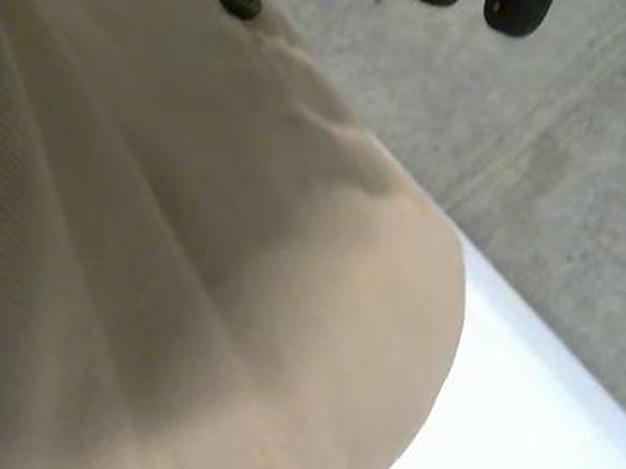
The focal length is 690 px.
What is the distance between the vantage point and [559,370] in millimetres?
525

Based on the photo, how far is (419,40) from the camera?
700 millimetres

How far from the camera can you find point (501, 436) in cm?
31.0

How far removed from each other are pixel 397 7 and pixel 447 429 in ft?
1.771

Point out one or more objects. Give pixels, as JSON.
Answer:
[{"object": "tan garment", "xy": [127, 306]}]

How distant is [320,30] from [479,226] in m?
0.271

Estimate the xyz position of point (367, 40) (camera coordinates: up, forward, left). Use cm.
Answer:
(20.7, 72.3, -5.8)

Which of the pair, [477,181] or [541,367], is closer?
[541,367]

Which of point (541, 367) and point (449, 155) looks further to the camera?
point (449, 155)

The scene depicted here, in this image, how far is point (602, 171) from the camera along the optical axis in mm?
635

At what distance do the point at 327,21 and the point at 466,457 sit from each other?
1.879 ft

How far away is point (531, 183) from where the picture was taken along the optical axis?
0.659 metres

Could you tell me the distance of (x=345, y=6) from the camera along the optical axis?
0.733m

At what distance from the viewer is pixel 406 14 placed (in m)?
0.706

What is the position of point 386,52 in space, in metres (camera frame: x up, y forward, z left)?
(0.191, 0.715, -0.077)

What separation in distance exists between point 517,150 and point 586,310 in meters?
0.155

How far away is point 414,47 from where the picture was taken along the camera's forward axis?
70.3 cm
